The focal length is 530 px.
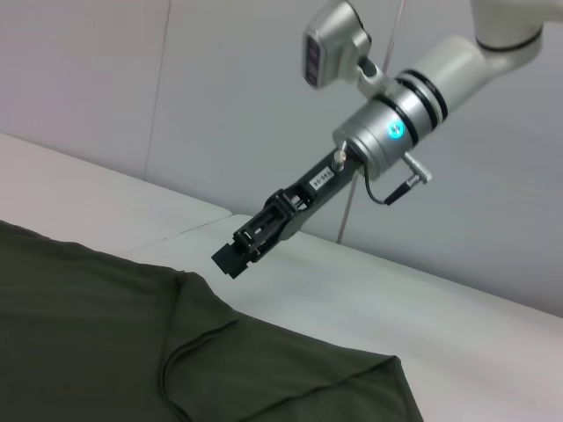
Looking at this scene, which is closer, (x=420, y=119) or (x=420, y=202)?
(x=420, y=119)

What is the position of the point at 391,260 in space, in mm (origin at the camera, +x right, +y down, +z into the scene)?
(173, 69, 797)

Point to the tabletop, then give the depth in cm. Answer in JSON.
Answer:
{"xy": [201, 220], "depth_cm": 79.1}

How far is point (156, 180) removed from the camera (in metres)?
0.934

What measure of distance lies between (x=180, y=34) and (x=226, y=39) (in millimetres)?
82

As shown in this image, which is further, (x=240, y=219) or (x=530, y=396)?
(x=240, y=219)

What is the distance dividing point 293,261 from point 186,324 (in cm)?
25.5

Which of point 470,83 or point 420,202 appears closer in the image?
point 470,83

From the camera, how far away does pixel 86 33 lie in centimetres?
92.9

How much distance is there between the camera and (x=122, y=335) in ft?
1.446

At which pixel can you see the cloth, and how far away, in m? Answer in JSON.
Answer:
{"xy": [89, 334], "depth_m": 0.432}

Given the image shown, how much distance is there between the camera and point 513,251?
735 millimetres

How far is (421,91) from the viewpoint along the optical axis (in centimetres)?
46.5

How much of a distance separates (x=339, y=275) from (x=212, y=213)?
0.247 metres

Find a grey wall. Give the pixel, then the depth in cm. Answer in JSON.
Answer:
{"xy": [220, 89], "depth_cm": 85.6}

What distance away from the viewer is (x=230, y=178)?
34.57 inches

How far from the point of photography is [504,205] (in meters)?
0.727

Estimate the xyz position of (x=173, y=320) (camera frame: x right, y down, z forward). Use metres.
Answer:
(-0.090, 0.095, 0.476)

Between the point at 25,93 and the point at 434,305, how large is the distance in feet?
2.666

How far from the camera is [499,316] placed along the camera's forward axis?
2.210 feet
